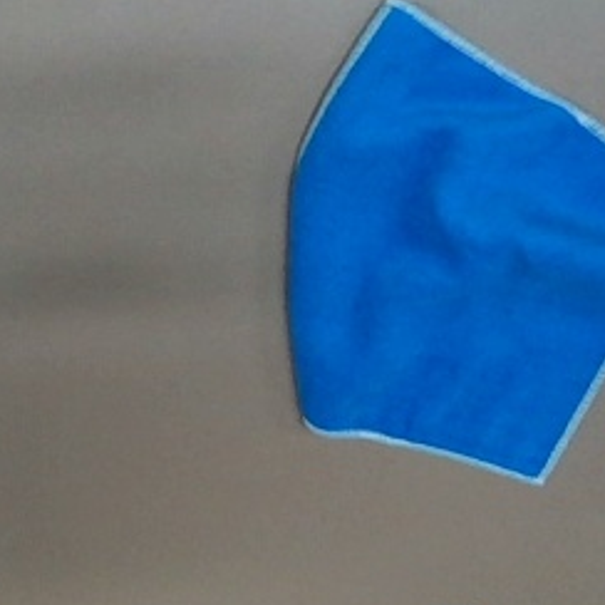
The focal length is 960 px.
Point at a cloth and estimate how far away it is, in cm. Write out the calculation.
Pixel: (472, 264)
Edge pixels: (359, 434), (567, 105)
Size in the image = sqrt((567 - 359)^2 + (434 - 105)^2) = 389 px
Physical size ≈ 22.1 cm
Depth = focal length * physical size / size in the image = 960 * 22.1 / 389 = 54.5 cm
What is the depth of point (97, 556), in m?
0.62
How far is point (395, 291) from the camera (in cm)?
53.9
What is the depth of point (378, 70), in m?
0.51
